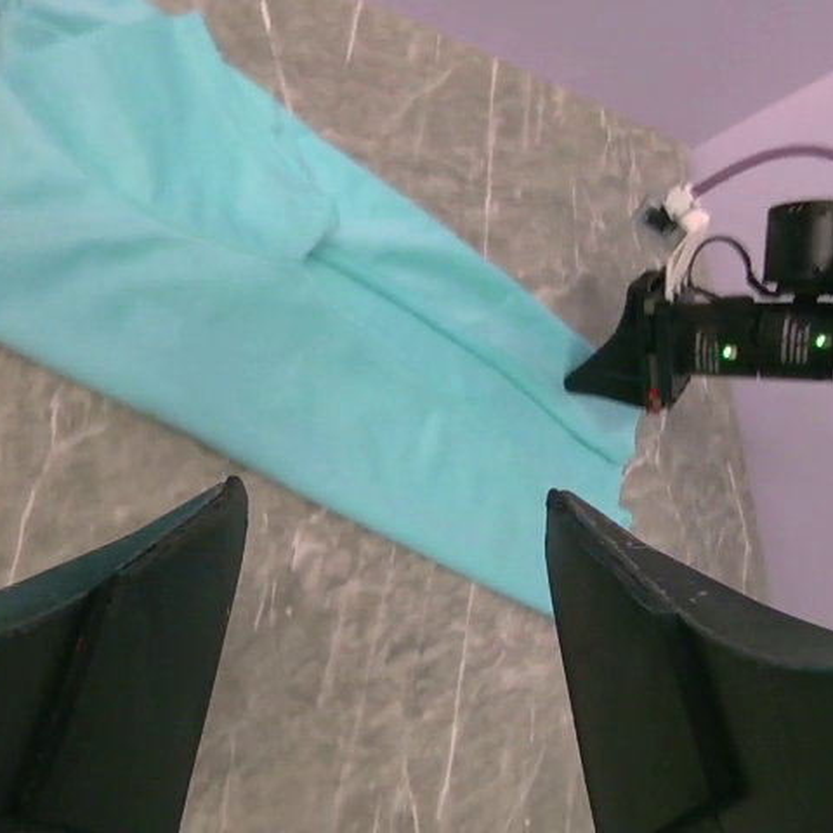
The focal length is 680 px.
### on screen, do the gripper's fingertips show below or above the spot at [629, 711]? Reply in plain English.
In the 2D image, the gripper's fingertips are above the spot at [629, 711].

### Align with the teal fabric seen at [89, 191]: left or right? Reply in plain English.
Relative to my fingers, the teal fabric seen at [89, 191] is on my left.

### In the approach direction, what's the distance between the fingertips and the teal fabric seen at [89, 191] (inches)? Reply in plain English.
Measured along the approach axis, the fingertips are short of the teal fabric seen at [89, 191] by 9.7in.

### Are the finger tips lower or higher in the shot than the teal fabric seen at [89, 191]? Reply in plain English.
In the shot, the finger tips appear lower than the teal fabric seen at [89, 191].

